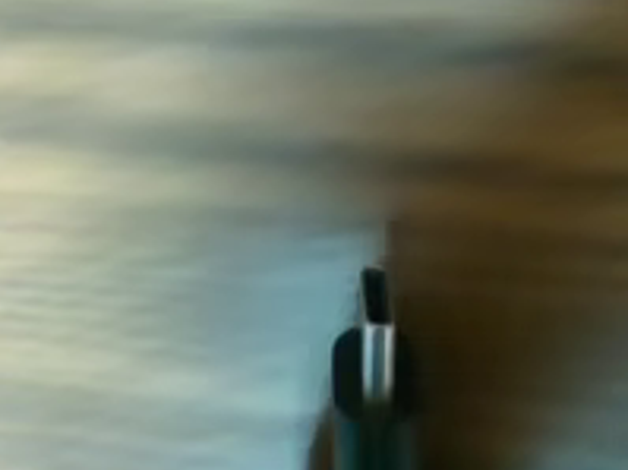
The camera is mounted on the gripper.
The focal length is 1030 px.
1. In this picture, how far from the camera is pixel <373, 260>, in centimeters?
8.6
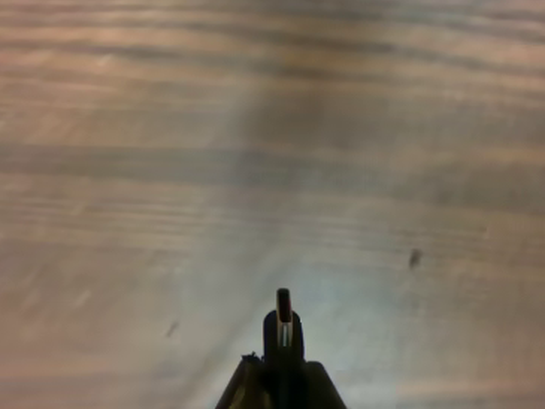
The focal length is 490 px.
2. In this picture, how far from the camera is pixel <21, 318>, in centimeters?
20.3
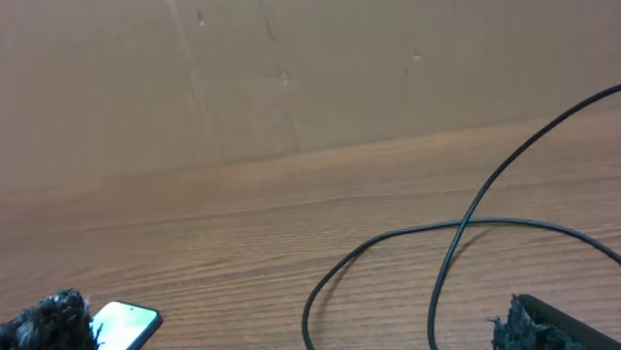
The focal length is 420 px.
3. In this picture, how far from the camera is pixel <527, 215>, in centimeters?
40.5
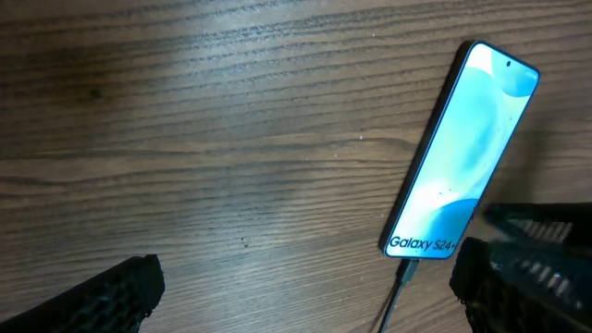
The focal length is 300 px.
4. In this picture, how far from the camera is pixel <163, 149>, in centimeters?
14.7
